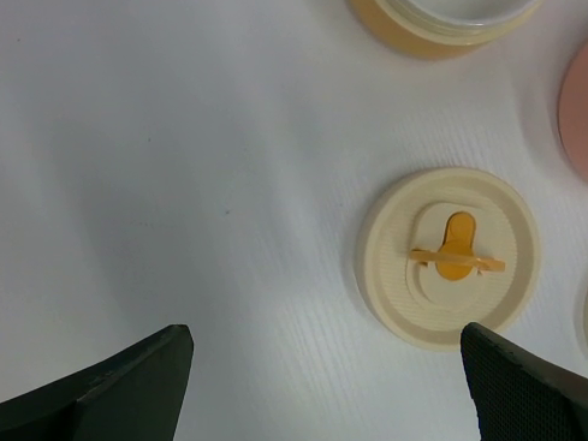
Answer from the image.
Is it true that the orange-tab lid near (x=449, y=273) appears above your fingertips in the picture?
yes
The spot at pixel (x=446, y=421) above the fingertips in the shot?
no
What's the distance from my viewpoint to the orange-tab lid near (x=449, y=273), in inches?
approximately 11.3 inches
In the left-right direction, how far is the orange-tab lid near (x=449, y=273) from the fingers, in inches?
3.1 inches to the right
